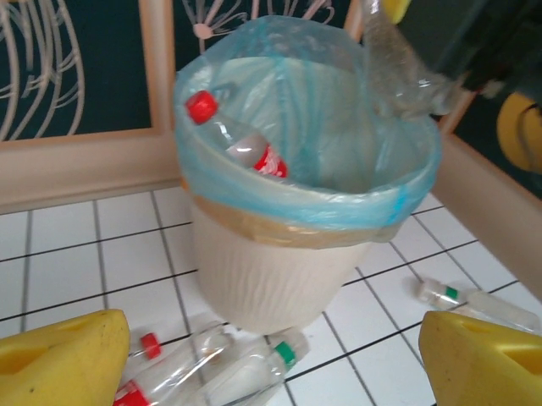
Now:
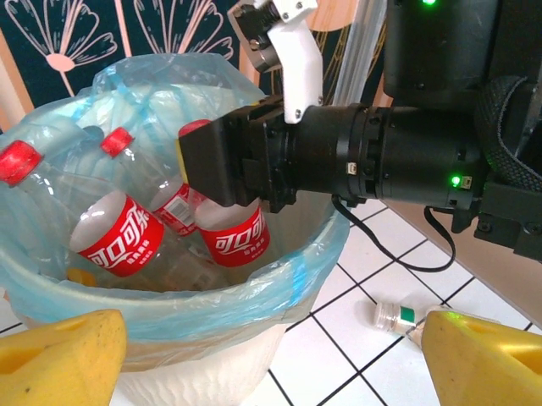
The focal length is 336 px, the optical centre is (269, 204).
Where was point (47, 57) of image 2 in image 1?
[194, 25]
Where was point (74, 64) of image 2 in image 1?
[213, 34]
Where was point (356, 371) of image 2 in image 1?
[397, 330]
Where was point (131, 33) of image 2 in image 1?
[260, 15]
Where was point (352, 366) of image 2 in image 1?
[394, 326]
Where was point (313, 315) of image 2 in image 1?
[365, 279]
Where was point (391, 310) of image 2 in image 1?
[437, 288]
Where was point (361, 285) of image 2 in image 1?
[409, 265]
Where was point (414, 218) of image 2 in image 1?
[468, 220]
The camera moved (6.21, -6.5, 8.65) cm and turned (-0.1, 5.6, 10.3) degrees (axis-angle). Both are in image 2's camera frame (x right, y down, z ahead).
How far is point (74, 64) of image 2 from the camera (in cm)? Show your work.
Same point in image 1: (213, 34)
Lens distortion: small
With the camera's turn undone = (213, 34) rotated by (0.1, -5.6, -10.3) degrees = (148, 45)
Parallax in x = 148 - 74 = 74 px
Pixels from centre = 148 - 269 = -121 px
Depth = (focal length * move right - pixels from centre * move ahead) / parallax = (336 * 6.21 - (-121) * 8.65) / 74 = (2086.56 - (-1046.65)) / 74 = 3133.21 / 74 = 42.3 cm
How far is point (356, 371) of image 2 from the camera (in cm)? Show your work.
Same point in image 1: (397, 330)
Lens distortion: small
With the camera's turn undone = (397, 330) rotated by (0.1, -5.6, -10.3) degrees = (380, 304)
Parallax in y = 304 - 371 = -67 px
Pixels from centre = 304 - 204 = 100 px
Depth = (focal length * move down - pixels from centre * move ahead) / parallax = (336 * (-6.5) - 100 * 8.65) / (-67) = (-2184 - 865) / (-67) = -3049 / (-67) = 45.5 cm
